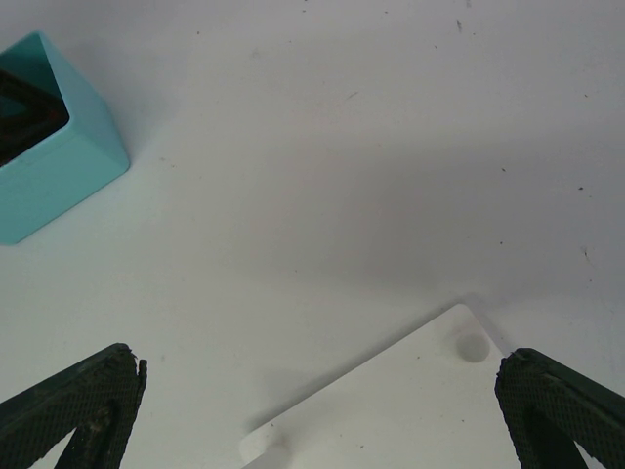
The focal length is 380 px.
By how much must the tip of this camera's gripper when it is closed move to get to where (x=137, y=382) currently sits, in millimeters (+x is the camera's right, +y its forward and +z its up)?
(-45, 0, -4)

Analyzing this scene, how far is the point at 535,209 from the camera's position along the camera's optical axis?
240 millimetres

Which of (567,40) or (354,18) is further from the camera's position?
(354,18)

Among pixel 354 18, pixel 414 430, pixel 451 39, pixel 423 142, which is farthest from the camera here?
pixel 354 18

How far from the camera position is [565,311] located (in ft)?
0.717

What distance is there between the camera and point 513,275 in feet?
0.757

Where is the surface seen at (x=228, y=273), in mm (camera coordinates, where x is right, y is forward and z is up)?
(-61, 271, -26)

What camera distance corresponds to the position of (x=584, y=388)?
68 mm

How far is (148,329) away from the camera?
270 millimetres

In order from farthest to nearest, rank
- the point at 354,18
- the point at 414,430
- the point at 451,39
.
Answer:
the point at 354,18 → the point at 451,39 → the point at 414,430

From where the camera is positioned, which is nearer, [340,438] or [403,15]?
[340,438]

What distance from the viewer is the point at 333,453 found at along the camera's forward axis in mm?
213

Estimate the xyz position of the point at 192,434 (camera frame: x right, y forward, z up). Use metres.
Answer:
(-0.077, 0.241, -0.126)

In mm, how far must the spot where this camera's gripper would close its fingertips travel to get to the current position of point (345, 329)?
150

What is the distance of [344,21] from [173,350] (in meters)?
0.293

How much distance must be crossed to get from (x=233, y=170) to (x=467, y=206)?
17.2 centimetres

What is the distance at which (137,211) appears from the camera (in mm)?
304

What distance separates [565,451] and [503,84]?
261 millimetres

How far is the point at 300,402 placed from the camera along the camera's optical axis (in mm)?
233

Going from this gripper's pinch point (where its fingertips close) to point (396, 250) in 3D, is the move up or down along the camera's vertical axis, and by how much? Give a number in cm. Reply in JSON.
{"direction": "up", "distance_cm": 2.3}

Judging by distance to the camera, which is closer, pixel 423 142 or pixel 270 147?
pixel 423 142

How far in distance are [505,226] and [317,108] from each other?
161 mm

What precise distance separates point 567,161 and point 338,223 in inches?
6.07

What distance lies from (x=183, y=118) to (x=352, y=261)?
0.634ft

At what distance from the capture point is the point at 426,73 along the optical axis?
288 millimetres

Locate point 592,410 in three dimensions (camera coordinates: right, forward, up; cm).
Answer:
(4.6, 6.3, -2.9)

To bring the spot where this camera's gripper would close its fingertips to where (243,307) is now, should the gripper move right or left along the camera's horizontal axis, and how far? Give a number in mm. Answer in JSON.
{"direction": "left", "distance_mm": 48}
